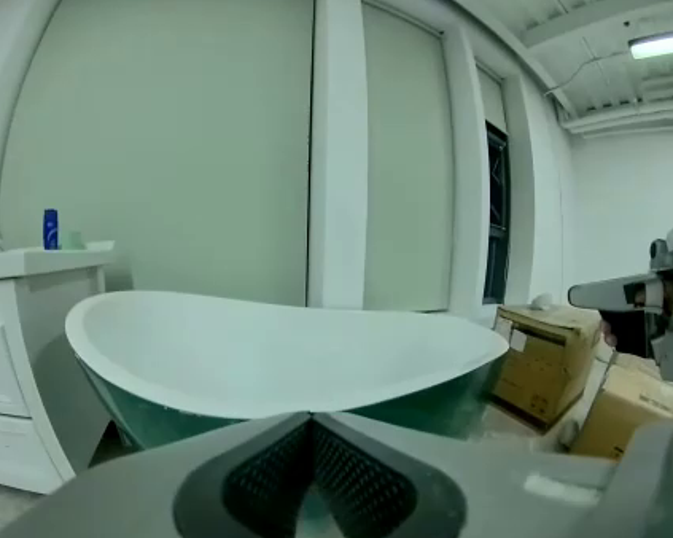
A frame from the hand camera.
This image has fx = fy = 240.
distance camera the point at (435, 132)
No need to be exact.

That's 143 cm.

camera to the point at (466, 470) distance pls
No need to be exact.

About 5 cm from the camera.

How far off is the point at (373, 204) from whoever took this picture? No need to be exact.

I'd estimate 128 cm.

